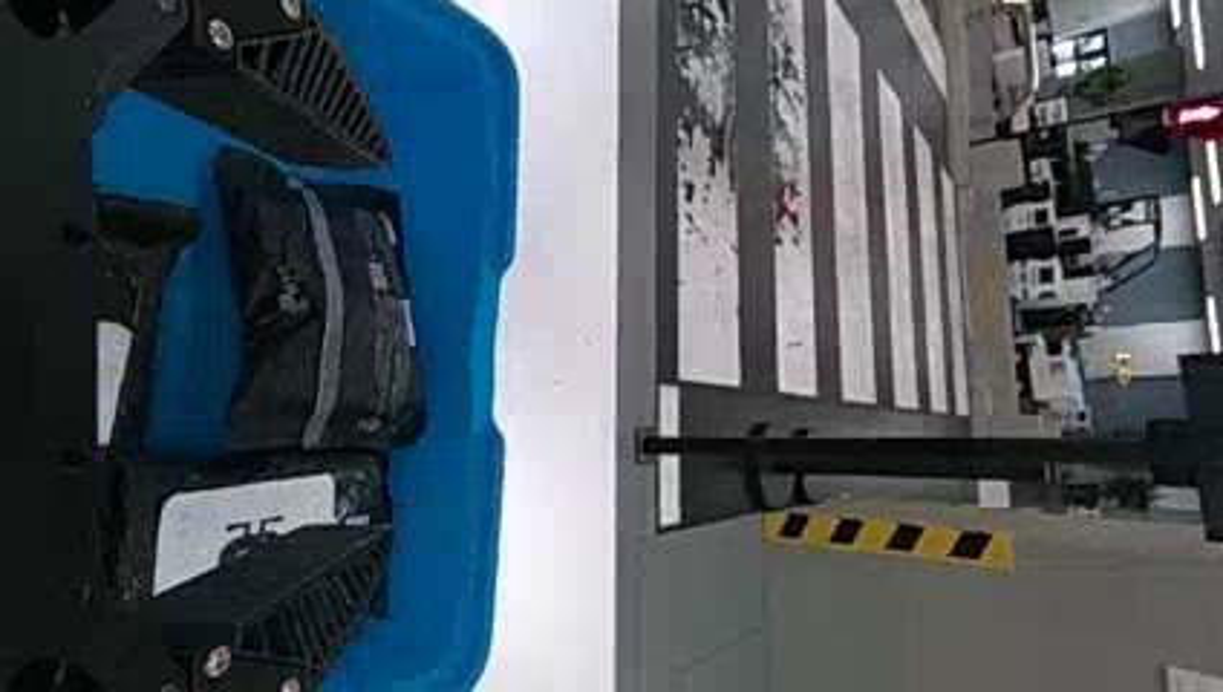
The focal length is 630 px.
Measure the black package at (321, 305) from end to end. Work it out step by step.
Physical size ≈ 12.4 cm
Opposite edges: (316, 184), (328, 446)
Size in the image = √((328 - 316)² + (446 - 184)²) = 262 px
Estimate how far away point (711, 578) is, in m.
2.054
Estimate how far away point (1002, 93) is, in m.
6.545
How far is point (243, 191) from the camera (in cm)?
26.9
